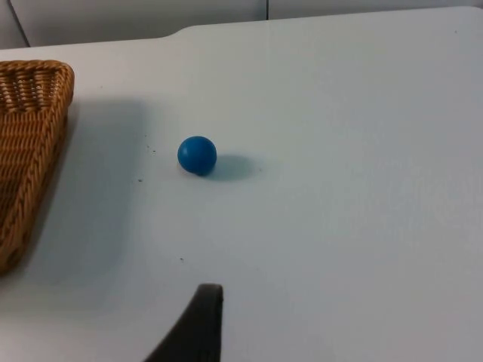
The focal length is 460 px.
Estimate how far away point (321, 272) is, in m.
0.43
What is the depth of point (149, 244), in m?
0.47
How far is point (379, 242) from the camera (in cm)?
45.4
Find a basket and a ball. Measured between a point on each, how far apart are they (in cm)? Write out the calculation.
Basket: pixel (30, 136), depth ≈ 55.4 cm
Ball: pixel (197, 155), depth ≈ 49.3 cm
Offset across the image ≈ 20.6 cm
Depth offset = 55.4 - 49.3 = 6.1 cm
Total distance = √(offset across the image² + depth offset²) = √(20.6² + 6.1²) = 21.5 cm
